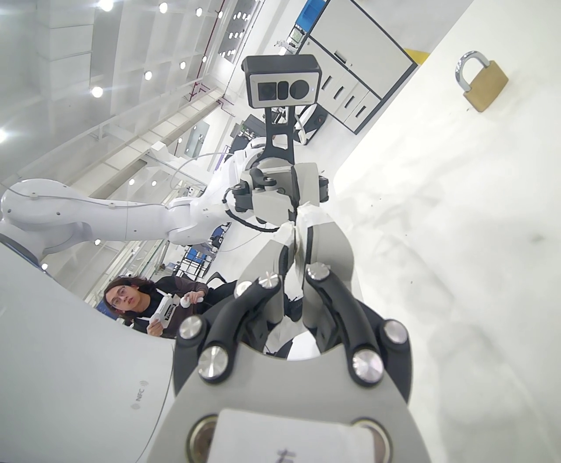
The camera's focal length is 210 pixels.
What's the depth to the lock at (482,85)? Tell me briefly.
0.22 meters, roughly.

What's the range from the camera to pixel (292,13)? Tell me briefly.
Its depth is about 4.60 meters.

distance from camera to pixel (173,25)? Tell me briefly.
It's 3.95 meters away.

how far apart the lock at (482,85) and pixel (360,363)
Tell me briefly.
Roughly 0.33 meters.

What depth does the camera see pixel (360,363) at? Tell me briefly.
Estimated at 0.06 meters.

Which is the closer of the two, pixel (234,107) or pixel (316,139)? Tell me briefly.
It's pixel (316,139).

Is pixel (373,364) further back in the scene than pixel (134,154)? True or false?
false

